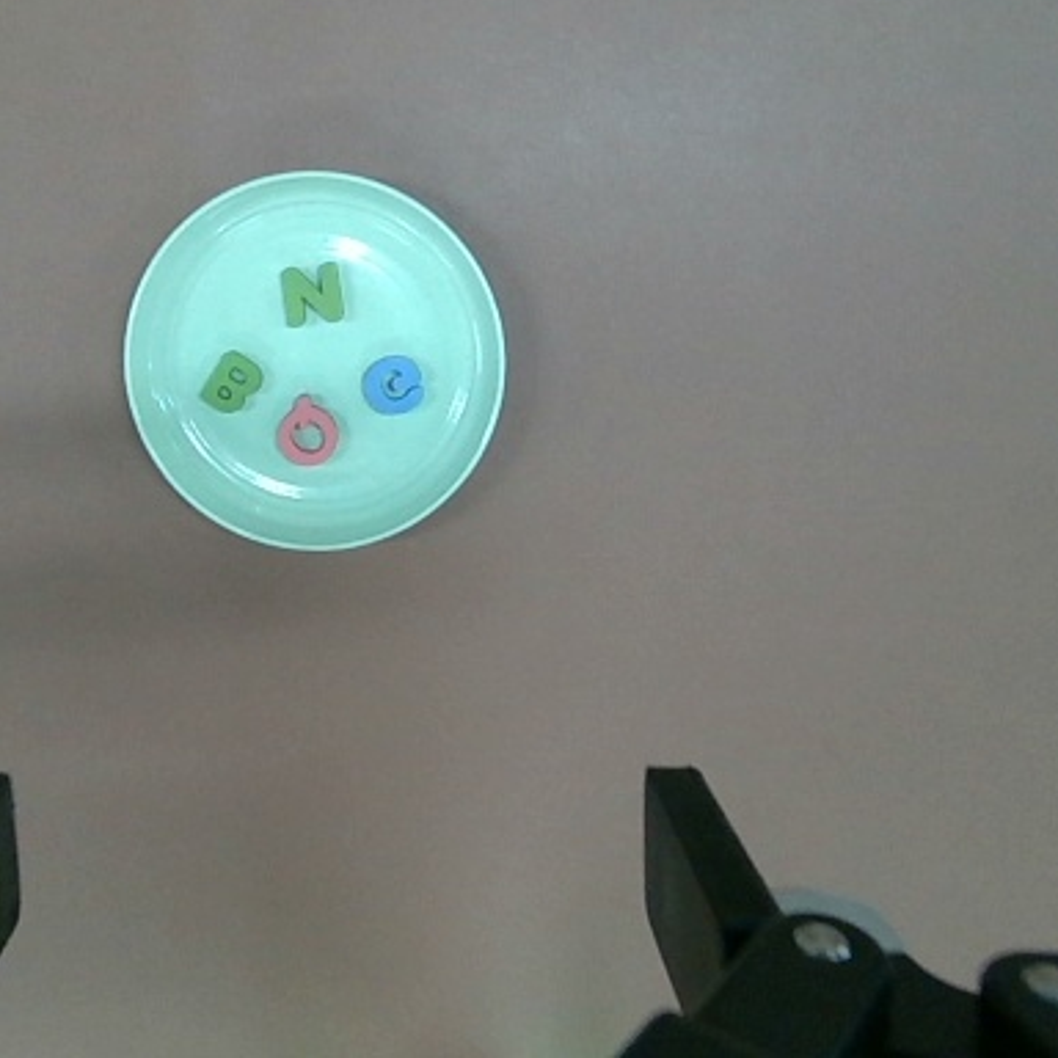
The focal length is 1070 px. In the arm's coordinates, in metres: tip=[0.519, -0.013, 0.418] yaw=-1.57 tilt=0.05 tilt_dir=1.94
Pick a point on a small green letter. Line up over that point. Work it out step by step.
Small green letter: pixel (304, 293)
Spot straight below the gripper: (408, 409)
Gap right in the image ~ -0.055 m
Gap up in the image ~ 0.062 m
Image right, in the arm's axes = (cos(yaw), sin(yaw)) = (cos(-1.57), sin(-1.57)) = (0.001, -1.000)
Image up, in the arm's axes = (-sin(yaw), cos(yaw)) = (1.000, 0.001)
Move = gap right * image right + gap up * image up = -0.055 * (0.001, -1.000) + 0.062 * (1.000, 0.001) = (0.062, 0.055) m
Target = tip + move = (0.519, -0.013) + (0.062, 0.055) = (0.581, 0.042) m
Distance to move = sqrt(0.062**2 + 0.055**2) = 0.083 m
Lined up before moving (within 0.02 m)? 0.083 >= 0.02, so no
